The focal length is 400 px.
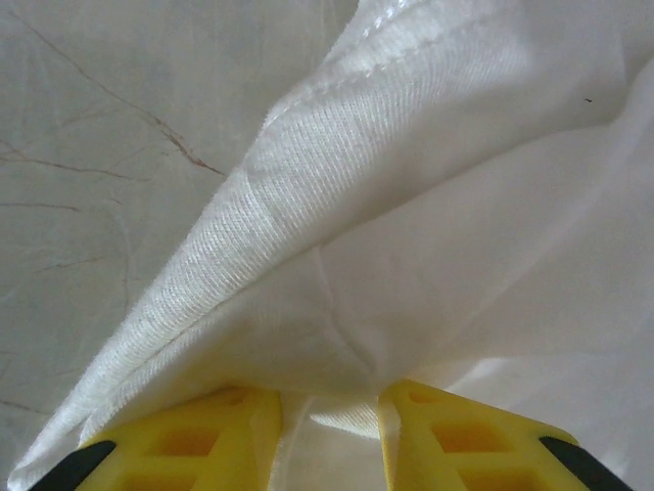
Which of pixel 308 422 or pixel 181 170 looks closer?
pixel 181 170

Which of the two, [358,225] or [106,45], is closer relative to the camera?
[106,45]

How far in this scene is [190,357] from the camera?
71 millimetres

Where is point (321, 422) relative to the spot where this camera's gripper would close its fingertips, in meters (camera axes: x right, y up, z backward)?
(-0.001, -0.006, 0.000)

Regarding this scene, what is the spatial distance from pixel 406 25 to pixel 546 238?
0.067 m

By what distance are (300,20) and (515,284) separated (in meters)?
0.084

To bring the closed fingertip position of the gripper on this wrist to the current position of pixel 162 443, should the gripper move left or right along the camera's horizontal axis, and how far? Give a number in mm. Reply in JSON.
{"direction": "left", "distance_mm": 28}

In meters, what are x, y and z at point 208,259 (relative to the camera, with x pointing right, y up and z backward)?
(-0.020, -0.002, -0.071)

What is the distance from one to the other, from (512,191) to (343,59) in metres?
0.052

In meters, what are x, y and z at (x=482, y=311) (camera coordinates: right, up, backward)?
(0.041, -0.017, -0.103)

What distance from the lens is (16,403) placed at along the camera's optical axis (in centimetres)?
6.7

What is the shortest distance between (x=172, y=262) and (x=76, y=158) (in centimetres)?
2.3

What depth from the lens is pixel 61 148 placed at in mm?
61

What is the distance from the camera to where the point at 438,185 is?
0.293ft

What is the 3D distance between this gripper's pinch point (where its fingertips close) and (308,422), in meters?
0.006

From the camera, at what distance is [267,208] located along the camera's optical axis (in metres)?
0.071

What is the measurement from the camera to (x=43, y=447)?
0.230ft

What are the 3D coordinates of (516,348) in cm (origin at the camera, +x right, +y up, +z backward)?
(5.6, -2.9, -11.4)

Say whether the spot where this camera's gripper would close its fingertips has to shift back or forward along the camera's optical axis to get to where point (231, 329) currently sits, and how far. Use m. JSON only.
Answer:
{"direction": "back", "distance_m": 0.020}

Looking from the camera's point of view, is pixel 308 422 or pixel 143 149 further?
pixel 308 422

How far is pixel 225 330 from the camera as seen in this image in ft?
0.237

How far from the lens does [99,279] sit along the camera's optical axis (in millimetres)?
69

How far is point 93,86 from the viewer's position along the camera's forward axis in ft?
0.200

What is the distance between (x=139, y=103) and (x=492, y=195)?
0.250 feet
